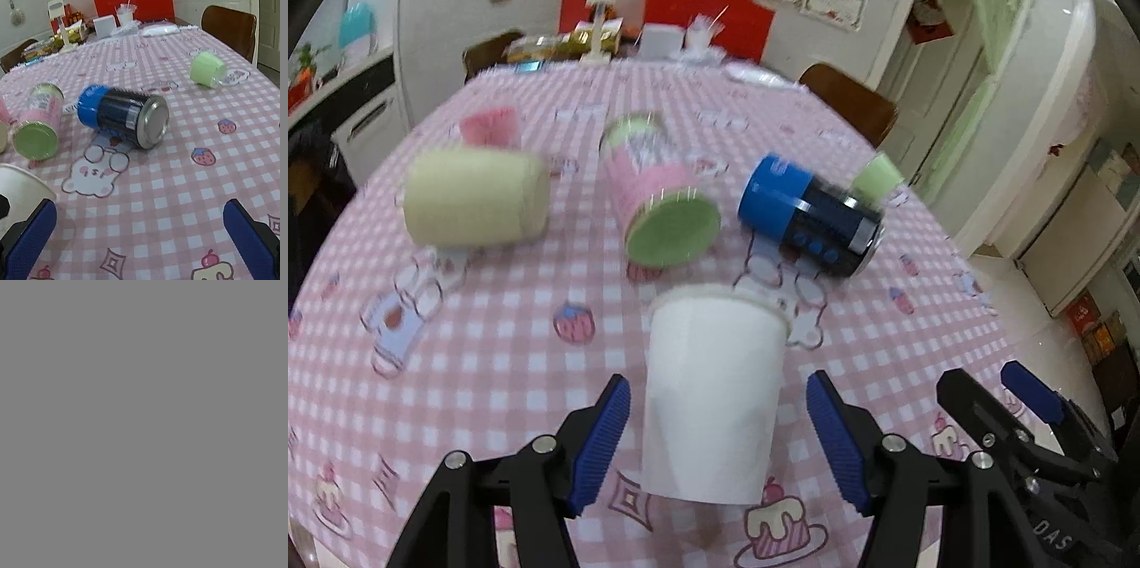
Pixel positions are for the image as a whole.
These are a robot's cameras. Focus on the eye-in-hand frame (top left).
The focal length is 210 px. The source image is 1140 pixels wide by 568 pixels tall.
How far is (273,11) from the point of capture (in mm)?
1551

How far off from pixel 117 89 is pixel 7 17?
138.9cm

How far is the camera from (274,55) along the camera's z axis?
1838 mm

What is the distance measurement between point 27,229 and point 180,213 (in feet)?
0.478

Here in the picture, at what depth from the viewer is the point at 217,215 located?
180 millimetres

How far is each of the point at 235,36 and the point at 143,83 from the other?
0.517 metres

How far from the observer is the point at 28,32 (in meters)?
1.134

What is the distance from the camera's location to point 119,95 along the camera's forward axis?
0.806ft

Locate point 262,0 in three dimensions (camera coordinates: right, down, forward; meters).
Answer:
(1.309, -1.496, 1.581)

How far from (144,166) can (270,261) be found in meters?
0.190

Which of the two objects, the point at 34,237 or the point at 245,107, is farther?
the point at 245,107

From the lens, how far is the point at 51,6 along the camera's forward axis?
0.660m

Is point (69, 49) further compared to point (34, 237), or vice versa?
point (69, 49)

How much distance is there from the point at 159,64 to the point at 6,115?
37.3 cm

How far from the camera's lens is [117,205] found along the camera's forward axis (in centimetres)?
20.8

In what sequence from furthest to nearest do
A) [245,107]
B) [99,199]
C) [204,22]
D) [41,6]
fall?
[41,6], [204,22], [245,107], [99,199]

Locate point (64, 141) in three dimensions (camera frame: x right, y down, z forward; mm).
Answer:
(-114, 2, 306)

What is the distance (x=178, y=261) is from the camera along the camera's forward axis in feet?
0.504

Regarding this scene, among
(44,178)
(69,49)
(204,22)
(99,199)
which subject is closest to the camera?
(99,199)

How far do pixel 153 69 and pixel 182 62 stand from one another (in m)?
0.075

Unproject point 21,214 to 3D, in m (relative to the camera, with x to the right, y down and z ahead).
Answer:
(-0.093, 0.058, 0.137)

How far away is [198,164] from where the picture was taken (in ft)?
0.761

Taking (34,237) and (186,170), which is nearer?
(34,237)
